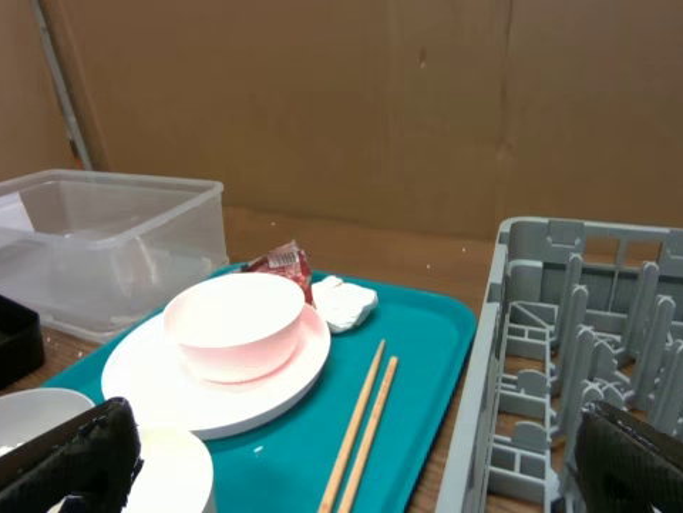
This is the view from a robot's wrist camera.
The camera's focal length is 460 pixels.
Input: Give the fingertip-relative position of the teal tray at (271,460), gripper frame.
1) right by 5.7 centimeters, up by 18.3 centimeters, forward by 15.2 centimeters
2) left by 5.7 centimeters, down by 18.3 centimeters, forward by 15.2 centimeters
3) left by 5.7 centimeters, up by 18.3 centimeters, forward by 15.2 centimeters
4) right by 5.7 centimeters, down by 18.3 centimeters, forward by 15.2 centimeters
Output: 2
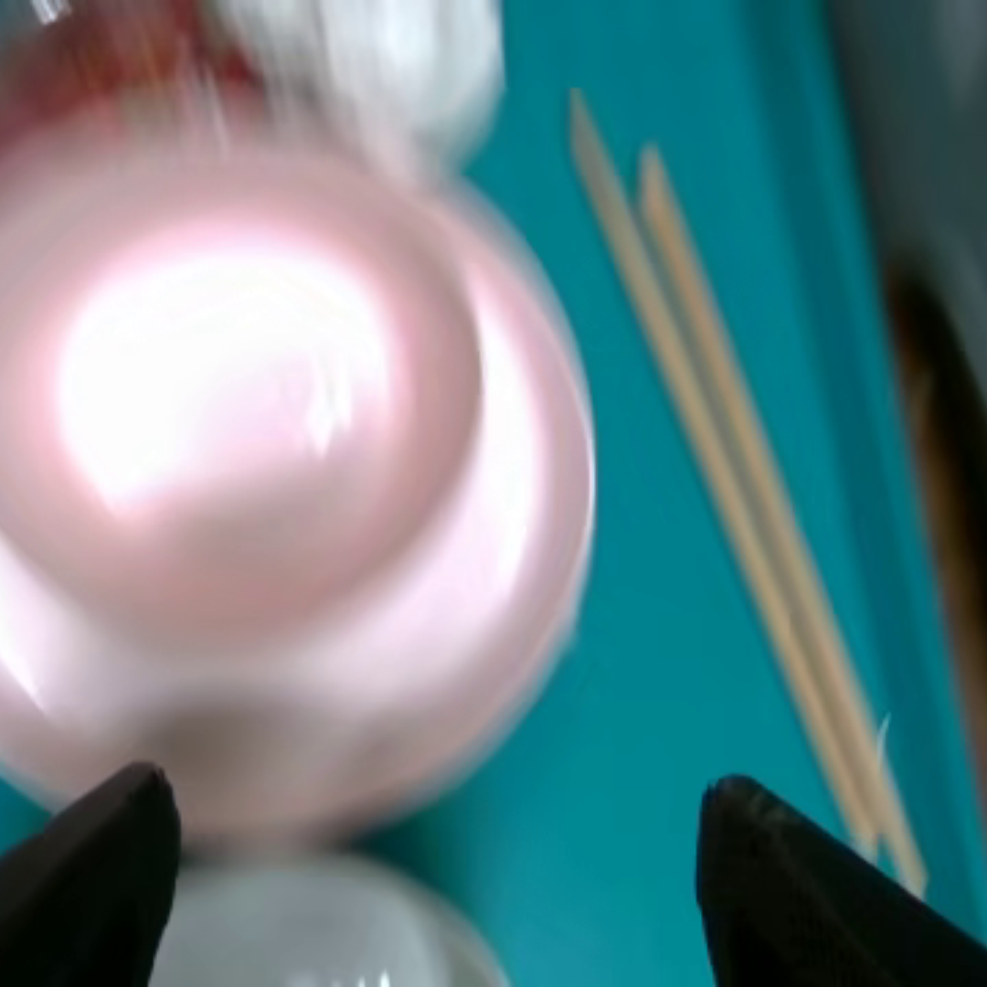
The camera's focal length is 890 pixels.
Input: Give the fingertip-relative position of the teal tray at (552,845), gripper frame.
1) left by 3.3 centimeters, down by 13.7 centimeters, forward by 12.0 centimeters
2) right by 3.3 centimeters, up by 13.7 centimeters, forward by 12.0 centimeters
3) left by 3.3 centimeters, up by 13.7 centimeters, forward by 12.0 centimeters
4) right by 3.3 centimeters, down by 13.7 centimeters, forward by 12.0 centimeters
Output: 4
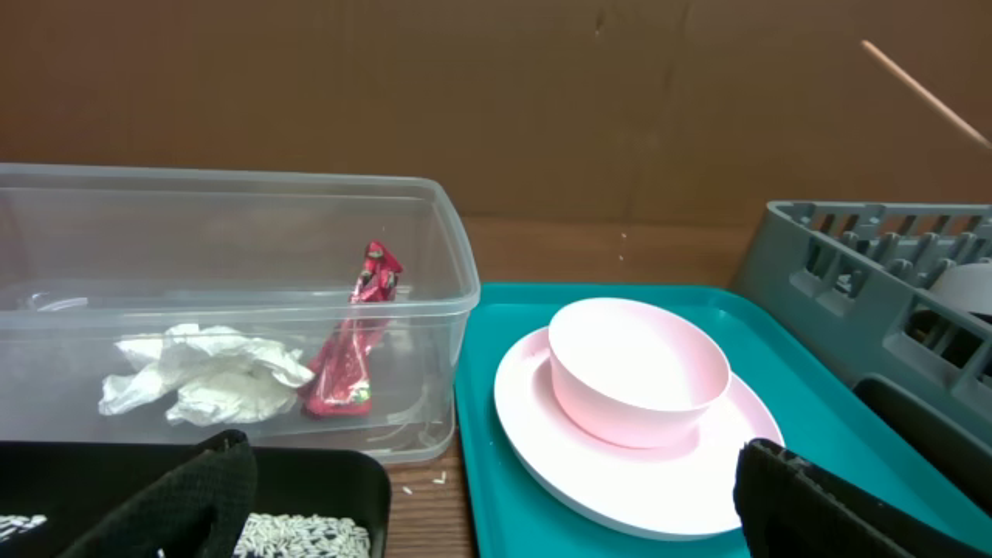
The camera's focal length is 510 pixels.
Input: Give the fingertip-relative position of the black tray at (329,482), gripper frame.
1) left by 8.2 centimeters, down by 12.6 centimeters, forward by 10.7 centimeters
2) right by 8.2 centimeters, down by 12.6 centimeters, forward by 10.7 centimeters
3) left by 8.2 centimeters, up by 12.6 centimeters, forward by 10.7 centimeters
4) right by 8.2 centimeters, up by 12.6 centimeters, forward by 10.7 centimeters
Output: 1
